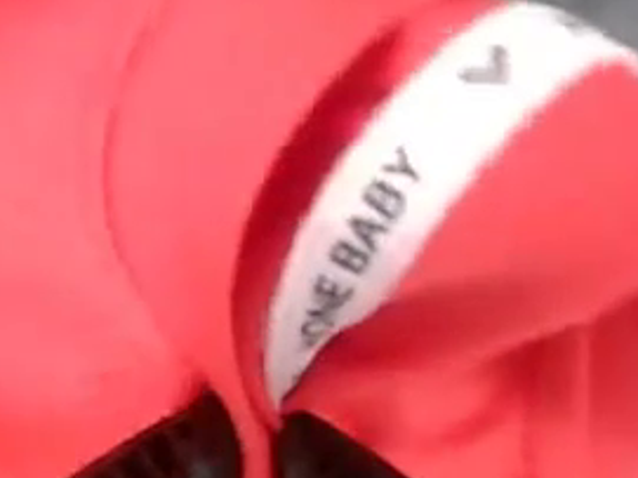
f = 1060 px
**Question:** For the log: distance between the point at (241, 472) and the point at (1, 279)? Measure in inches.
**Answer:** Roughly 1.6 inches.

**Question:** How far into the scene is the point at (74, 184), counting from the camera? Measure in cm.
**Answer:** 13.1 centimetres or so.

